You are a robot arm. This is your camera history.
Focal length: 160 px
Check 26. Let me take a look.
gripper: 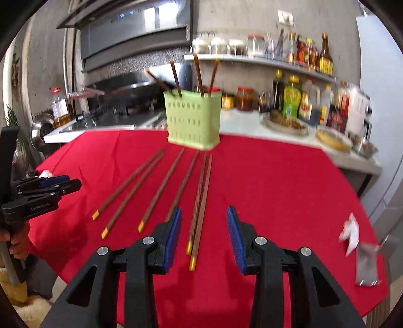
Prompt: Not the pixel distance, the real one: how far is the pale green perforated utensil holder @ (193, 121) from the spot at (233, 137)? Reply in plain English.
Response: Straight-line distance, the pale green perforated utensil holder @ (193, 121) to the spot at (233, 137): 15 cm.

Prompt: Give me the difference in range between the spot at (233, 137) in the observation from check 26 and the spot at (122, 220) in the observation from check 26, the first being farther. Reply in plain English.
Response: The spot at (233, 137) in the observation from check 26 is farther from the camera than the spot at (122, 220) in the observation from check 26 by 25 cm.

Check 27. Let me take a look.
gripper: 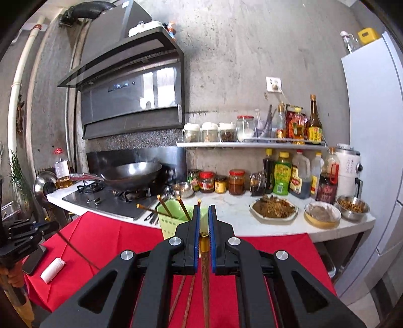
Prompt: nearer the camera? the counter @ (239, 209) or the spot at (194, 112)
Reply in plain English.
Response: From the camera's viewpoint, the closer of the counter @ (239, 209) and the spot at (194, 112) is the counter @ (239, 209).

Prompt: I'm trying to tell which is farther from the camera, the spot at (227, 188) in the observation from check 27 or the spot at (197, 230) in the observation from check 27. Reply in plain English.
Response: Of the spot at (227, 188) in the observation from check 27 and the spot at (197, 230) in the observation from check 27, the one with the larger depth is the spot at (227, 188) in the observation from check 27.

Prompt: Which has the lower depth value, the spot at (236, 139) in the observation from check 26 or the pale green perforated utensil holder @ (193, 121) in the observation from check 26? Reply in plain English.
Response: Of the spot at (236, 139) in the observation from check 26 and the pale green perforated utensil holder @ (193, 121) in the observation from check 26, the lower depth value goes to the pale green perforated utensil holder @ (193, 121) in the observation from check 26.

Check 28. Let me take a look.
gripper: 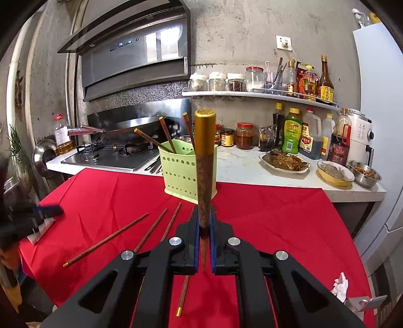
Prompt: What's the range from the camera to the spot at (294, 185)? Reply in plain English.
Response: The spot at (294, 185) appears at a camera distance of 45 cm.

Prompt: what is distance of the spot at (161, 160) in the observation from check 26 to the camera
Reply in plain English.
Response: The spot at (161, 160) in the observation from check 26 appears at a camera distance of 35 cm.

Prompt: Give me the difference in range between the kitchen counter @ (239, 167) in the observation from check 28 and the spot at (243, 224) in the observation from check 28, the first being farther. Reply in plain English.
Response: The front-to-back separation from the spot at (243, 224) in the observation from check 28 back to the kitchen counter @ (239, 167) in the observation from check 28 is 27 cm.

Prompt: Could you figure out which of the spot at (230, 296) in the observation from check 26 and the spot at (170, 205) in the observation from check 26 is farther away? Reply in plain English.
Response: When the spot at (230, 296) in the observation from check 26 and the spot at (170, 205) in the observation from check 26 are compared by camera distance, the farther is the spot at (170, 205) in the observation from check 26.

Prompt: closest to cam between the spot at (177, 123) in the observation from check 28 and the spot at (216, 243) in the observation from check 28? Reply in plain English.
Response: Between the spot at (216, 243) in the observation from check 28 and the spot at (177, 123) in the observation from check 28, the nearer to the camera turns out to be the spot at (216, 243) in the observation from check 28.

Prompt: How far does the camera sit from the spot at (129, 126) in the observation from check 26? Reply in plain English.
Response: The spot at (129, 126) in the observation from check 26 sits 55 cm from the camera.

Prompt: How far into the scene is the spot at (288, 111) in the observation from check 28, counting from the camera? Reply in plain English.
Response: In camera coordinates, the spot at (288, 111) in the observation from check 28 has a depth of 68 cm.

